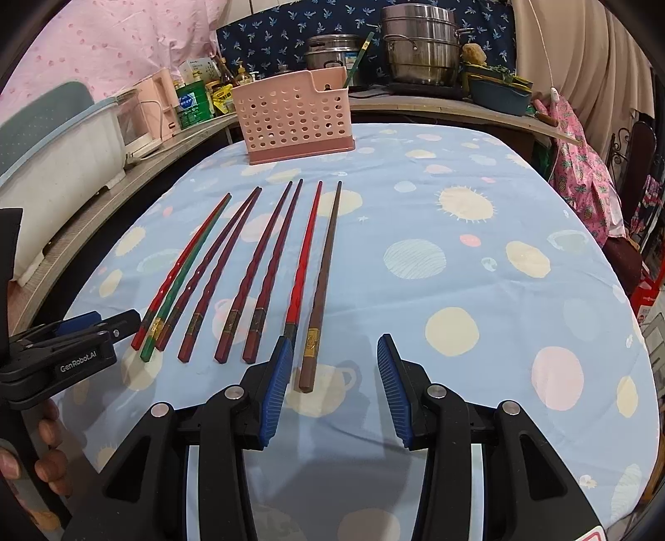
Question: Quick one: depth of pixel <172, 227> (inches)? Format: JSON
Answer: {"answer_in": 11.7}

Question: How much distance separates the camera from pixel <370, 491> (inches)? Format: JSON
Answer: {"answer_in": 3.7}

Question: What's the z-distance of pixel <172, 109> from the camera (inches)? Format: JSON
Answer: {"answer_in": 22.1}

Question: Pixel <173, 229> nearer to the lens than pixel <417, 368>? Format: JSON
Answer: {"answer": false}

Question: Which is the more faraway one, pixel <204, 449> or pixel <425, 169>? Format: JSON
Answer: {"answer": "pixel <425, 169>"}

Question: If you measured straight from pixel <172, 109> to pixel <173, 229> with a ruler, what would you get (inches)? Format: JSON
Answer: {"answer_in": 24.5}

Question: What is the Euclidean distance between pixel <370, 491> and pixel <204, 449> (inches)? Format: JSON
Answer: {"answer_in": 3.5}

